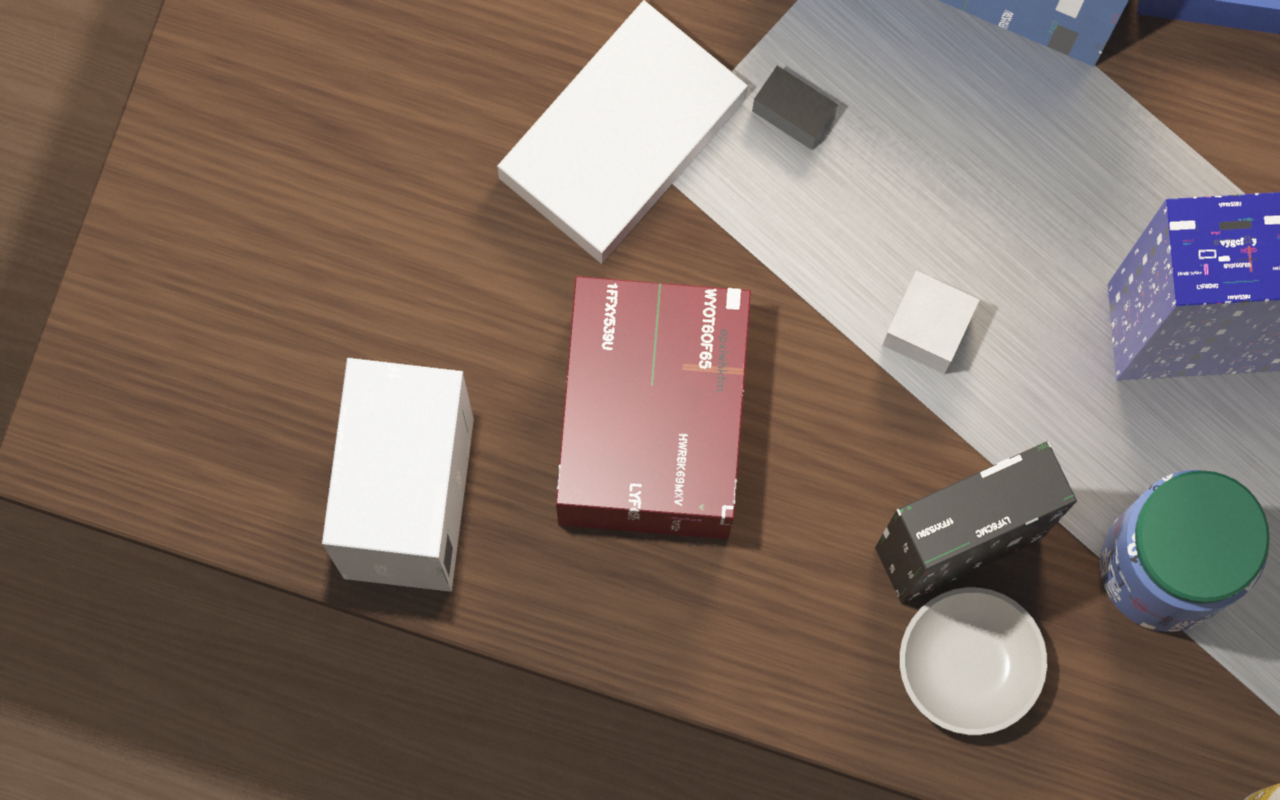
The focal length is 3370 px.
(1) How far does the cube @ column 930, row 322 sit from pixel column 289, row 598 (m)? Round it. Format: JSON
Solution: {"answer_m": 0.9}
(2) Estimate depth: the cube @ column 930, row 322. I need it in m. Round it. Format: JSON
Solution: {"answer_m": 2.0}
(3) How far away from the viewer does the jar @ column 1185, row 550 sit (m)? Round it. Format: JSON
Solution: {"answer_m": 1.9}
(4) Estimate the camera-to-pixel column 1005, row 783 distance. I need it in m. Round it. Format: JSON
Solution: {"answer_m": 2.0}
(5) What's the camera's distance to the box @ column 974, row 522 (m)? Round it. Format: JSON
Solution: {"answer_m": 1.8}
